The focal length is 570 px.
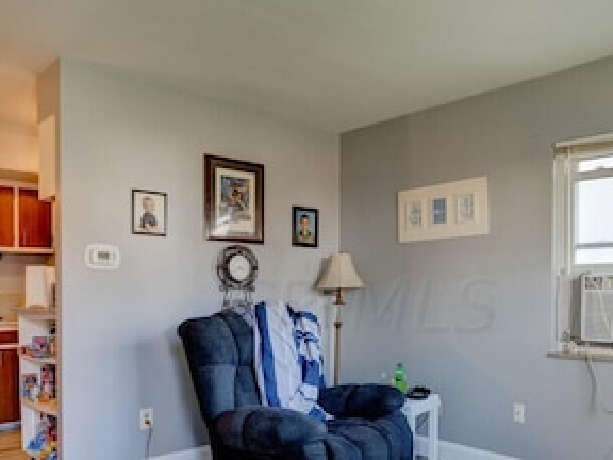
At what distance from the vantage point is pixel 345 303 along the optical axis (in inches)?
173

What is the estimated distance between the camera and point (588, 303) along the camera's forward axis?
2.96 m

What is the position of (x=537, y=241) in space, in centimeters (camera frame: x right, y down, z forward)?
(136, 8, 323)

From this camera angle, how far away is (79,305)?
3.25 m

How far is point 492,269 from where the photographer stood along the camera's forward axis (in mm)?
3438

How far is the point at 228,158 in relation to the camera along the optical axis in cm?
394

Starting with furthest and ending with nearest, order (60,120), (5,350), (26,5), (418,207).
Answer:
1. (5,350)
2. (418,207)
3. (60,120)
4. (26,5)

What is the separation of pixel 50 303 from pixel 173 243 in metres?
0.79

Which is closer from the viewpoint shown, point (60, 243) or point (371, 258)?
point (60, 243)

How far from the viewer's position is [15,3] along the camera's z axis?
2.75m

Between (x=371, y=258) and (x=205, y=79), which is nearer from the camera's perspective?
(x=205, y=79)

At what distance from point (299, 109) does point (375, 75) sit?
31.1 inches

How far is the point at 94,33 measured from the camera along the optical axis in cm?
302

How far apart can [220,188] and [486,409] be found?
2237mm

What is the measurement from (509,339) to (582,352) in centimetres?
45

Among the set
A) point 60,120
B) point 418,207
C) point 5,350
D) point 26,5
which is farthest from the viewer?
point 5,350

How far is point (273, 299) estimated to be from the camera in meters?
4.09

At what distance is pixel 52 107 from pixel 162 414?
1.87 metres

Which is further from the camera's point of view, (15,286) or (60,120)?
(15,286)

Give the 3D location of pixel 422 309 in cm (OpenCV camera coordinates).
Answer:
(81, 56, 382)

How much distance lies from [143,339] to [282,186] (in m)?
1.47

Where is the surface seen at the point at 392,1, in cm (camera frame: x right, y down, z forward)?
(39, -98, 260)

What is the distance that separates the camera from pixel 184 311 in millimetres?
3659
